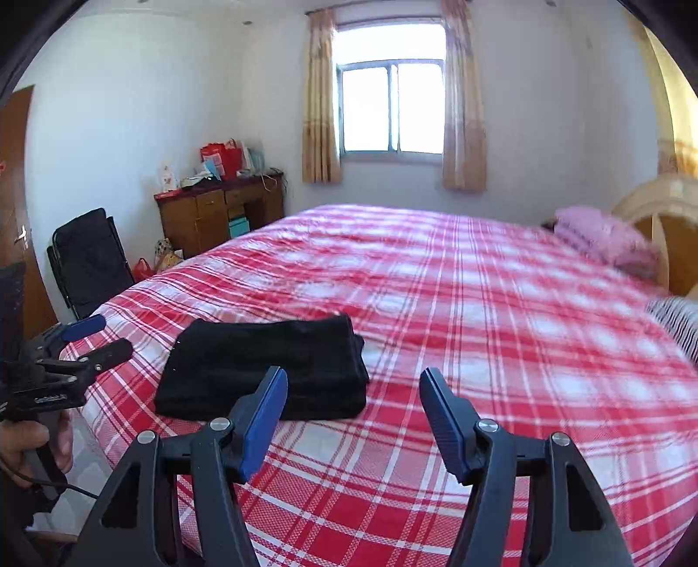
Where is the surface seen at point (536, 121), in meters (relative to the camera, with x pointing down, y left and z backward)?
(-1.464, -1.511, -1.435)

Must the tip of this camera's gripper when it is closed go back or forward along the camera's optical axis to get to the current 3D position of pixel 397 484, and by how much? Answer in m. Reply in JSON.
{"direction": "forward", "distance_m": 0.087}

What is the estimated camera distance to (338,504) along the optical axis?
0.661 ft

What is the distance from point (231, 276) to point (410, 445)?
0.573 meters

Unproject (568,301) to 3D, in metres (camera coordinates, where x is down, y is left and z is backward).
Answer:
(0.002, -0.538, -0.509)

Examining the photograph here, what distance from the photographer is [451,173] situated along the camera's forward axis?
73.53 inches

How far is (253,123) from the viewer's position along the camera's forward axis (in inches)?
91.63

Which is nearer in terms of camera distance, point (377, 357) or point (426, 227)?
point (377, 357)

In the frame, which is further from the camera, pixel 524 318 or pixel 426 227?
pixel 426 227

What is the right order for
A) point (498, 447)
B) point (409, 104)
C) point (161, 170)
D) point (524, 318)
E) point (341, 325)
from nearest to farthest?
point (498, 447) → point (341, 325) → point (524, 318) → point (161, 170) → point (409, 104)

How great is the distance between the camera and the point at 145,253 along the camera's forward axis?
5.745 ft

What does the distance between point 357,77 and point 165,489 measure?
2.815 meters

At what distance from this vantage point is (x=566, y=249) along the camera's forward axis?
2.940ft

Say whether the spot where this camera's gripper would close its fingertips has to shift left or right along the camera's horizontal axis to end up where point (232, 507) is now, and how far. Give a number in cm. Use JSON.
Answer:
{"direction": "left", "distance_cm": 2.8}

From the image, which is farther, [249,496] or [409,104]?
[409,104]

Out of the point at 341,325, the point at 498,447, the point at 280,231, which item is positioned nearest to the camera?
the point at 498,447

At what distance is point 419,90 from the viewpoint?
1766 millimetres

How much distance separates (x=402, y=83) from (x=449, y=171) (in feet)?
3.151

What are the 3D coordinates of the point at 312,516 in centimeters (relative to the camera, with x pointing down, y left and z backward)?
(20.3, 3.7, -19.0)

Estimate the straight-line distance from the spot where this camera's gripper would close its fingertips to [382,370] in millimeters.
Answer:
246

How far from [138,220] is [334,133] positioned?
186.4cm

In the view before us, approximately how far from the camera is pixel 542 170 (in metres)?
1.609

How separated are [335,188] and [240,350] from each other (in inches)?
91.82

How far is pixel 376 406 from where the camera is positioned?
30.6cm

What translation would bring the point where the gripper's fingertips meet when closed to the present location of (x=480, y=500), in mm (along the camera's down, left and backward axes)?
(10, -29, 85)

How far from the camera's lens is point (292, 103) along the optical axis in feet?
6.933

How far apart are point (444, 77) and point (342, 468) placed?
2470 mm
